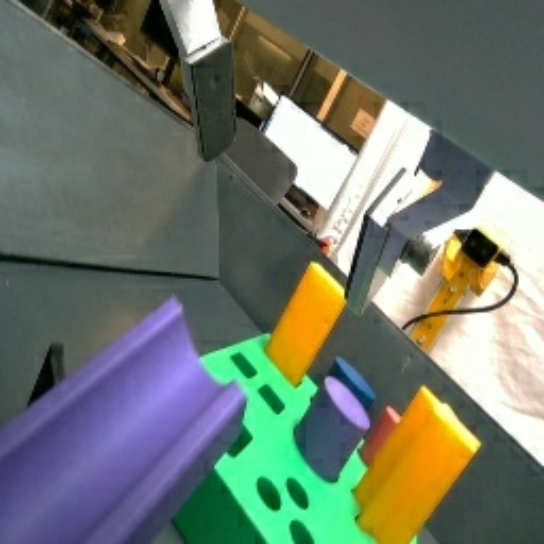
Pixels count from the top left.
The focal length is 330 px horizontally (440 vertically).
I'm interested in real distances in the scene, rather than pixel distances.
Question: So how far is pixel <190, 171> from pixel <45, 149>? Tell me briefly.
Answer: They're about 10.2 inches apart.

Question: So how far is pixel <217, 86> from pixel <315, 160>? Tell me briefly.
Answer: They're about 97.5 inches apart.

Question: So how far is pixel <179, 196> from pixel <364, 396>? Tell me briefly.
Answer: They're about 14.5 inches apart.

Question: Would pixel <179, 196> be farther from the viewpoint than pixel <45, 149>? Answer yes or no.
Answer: yes

